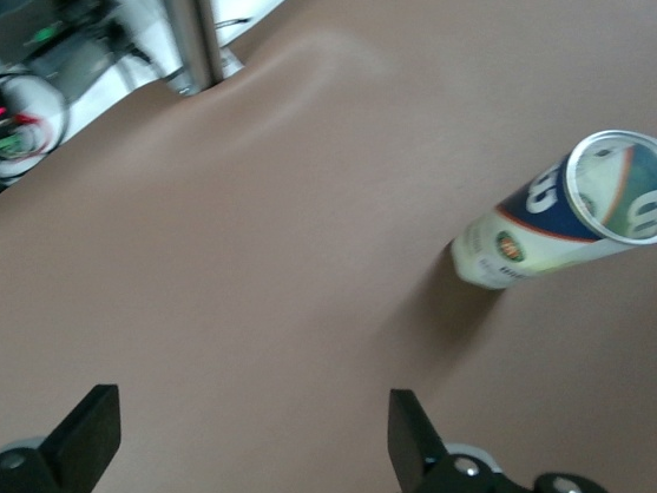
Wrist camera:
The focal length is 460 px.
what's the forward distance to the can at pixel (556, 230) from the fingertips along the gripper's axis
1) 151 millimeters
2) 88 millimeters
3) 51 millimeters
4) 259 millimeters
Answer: 1
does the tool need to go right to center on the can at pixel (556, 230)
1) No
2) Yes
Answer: 2
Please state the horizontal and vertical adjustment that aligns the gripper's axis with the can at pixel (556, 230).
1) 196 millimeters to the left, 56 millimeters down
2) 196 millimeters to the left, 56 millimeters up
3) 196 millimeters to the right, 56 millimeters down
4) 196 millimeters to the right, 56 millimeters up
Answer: 4
